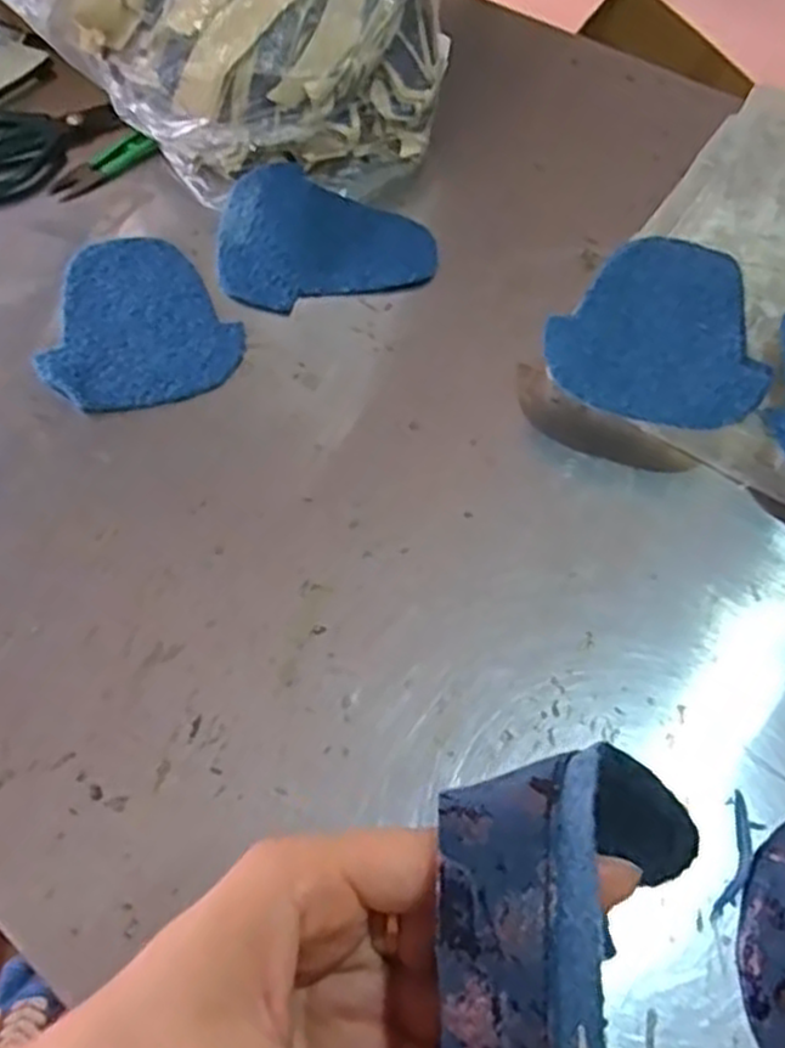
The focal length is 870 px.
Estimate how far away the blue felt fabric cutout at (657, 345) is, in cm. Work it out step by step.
Edge pixels: (546, 370), (770, 370)
Physical span: about 13.8 cm
Span in pixels = 770 - 546 = 224 px
Depth = focal length * physical span / span in pixels = 870 * 13.8 / 224 = 53.6 cm
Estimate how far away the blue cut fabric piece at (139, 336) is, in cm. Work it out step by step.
Edge pixels: (36, 355), (244, 353)
Physical span: about 13.9 cm
Span in pixels = sqrt((244 - 36)^2 + (355 - 353)^2) = 208 px
Depth = focal length * physical span / span in pixels = 870 * 13.9 / 208 = 58.1 cm
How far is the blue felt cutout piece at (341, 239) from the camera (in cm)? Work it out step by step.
Edge pixels: (217, 243), (436, 243)
Physical span: about 15.5 cm
Span in pixels = 436 - 217 = 219 px
Depth = focal length * physical span / span in pixels = 870 * 15.5 / 219 = 61.6 cm
